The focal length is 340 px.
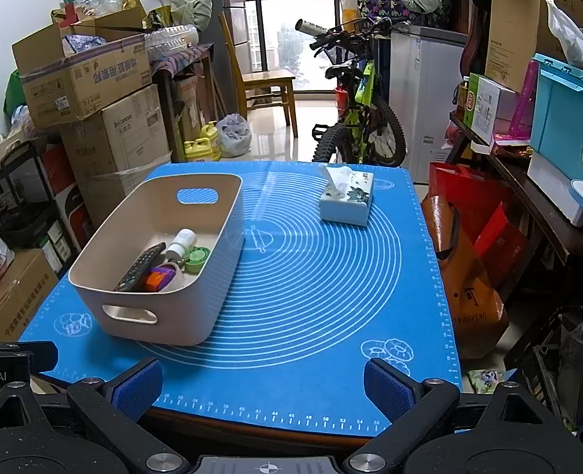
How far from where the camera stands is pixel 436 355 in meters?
0.413

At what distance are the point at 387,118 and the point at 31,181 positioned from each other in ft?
5.318

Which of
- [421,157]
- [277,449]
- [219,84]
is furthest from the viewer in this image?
[219,84]

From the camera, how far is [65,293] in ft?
1.731

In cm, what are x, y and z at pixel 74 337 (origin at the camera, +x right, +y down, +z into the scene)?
(-34.1, 14.8, 44.7)

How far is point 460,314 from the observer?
803 mm

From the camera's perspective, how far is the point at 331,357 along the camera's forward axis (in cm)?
41.9

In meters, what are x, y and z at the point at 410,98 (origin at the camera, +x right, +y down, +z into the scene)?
(0.610, -0.723, 1.600)

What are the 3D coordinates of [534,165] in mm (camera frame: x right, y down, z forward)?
(687, -228, 789)

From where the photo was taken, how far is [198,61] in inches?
71.95

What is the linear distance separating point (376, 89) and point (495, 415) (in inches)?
68.33

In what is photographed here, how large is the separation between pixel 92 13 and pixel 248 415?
2031 mm

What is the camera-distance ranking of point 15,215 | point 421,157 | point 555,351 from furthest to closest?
point 421,157 > point 15,215 > point 555,351

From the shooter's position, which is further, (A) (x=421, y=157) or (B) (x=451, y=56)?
(A) (x=421, y=157)

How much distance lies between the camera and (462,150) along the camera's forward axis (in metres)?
1.289

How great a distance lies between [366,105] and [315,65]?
85.20 inches

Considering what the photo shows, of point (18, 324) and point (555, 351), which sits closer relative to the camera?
point (555, 351)

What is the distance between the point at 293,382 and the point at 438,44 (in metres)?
1.555

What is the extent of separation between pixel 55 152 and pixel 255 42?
2492 millimetres

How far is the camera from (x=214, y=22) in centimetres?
192.7

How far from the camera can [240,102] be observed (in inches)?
84.32

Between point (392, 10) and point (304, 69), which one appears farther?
point (304, 69)

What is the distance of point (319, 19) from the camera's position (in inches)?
112.39
